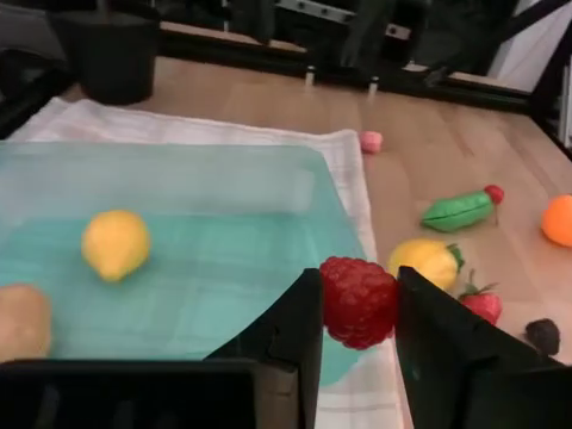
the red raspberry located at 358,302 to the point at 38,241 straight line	29.7 cm
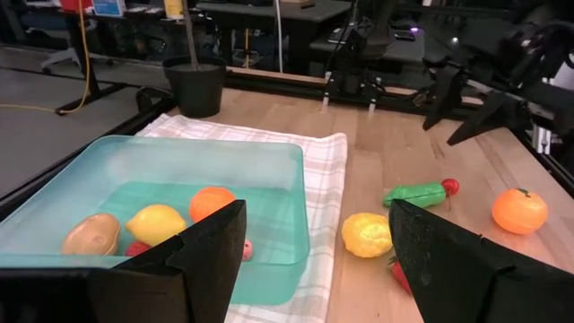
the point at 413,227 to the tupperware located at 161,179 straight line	37.4 cm
